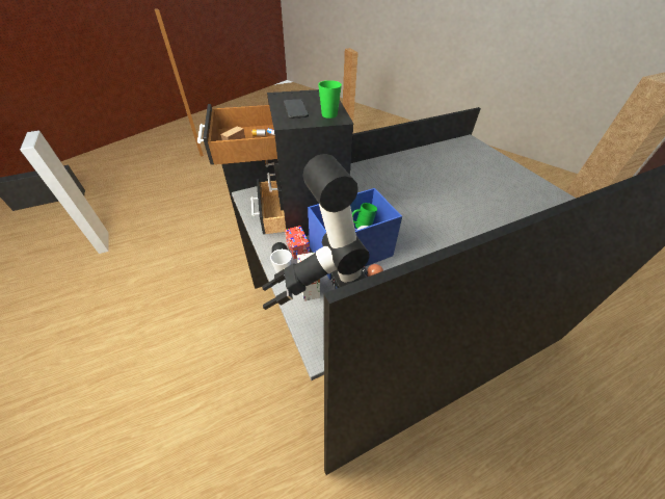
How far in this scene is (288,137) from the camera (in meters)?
1.06

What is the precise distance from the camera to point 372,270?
1.19 metres

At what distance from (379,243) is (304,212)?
1.114 ft

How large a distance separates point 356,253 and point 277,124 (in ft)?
1.89

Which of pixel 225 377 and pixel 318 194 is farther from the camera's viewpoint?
pixel 225 377

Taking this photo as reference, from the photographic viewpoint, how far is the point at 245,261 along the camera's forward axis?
2396 millimetres

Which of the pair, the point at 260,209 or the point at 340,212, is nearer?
the point at 340,212

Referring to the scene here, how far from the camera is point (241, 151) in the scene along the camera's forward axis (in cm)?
109.3

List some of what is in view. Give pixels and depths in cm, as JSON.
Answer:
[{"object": "cup", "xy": [329, 98], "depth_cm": 105.4}, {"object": "box", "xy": [297, 241], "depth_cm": 127.8}, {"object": "phone", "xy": [295, 108], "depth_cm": 114.3}, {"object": "mug", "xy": [365, 215], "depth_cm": 126.7}]

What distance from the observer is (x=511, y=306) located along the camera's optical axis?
0.91m

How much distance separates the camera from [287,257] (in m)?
1.25

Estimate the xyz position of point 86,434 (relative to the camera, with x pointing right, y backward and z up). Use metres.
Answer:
(-1.236, -1.574, -0.928)

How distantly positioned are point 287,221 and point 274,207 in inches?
8.79

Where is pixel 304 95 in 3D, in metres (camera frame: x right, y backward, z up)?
(-0.111, -1.257, 0.620)

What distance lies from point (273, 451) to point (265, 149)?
141.5cm

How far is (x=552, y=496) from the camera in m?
1.43

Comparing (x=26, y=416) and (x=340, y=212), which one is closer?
(x=340, y=212)

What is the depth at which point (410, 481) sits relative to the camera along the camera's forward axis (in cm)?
146.2
